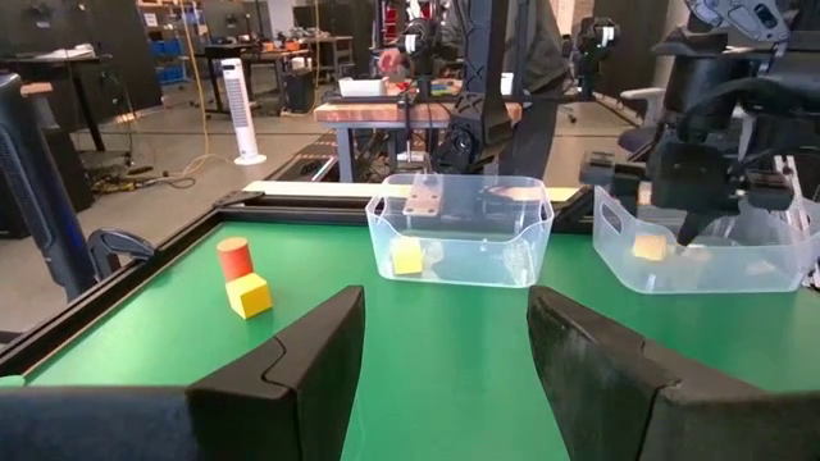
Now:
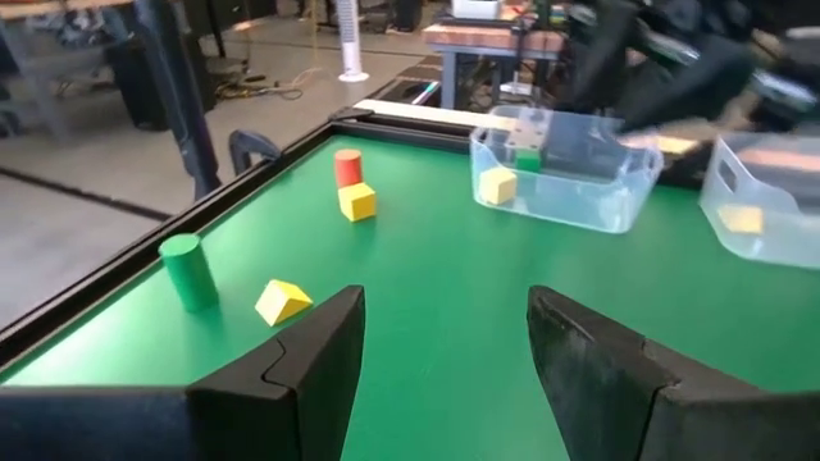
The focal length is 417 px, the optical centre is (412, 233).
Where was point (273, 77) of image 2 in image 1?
[161, 167]
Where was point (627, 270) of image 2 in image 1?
hidden
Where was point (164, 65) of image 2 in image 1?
[18, 165]
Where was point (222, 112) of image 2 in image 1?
[101, 208]
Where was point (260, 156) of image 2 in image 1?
[129, 256]
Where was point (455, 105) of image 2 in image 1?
[354, 178]
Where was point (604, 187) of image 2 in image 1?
[506, 243]
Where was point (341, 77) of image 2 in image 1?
[237, 161]
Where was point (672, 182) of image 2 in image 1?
[563, 229]
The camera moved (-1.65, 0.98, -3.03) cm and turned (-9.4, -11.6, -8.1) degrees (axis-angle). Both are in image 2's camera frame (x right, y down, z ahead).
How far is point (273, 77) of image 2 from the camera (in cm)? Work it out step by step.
Same point in image 1: (161, 167)
Lens distortion: small
With the camera's turn undone = (161, 167) rotated by (9.4, 11.6, 8.1) degrees = (272, 76)
Shift in x = 272 - 273 = -1 px, too small to triangulate
Depth: about 380.1 cm
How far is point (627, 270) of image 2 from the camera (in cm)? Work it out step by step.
Same point in image 1: hidden, so can't triangulate
Depth: about 39.5 cm
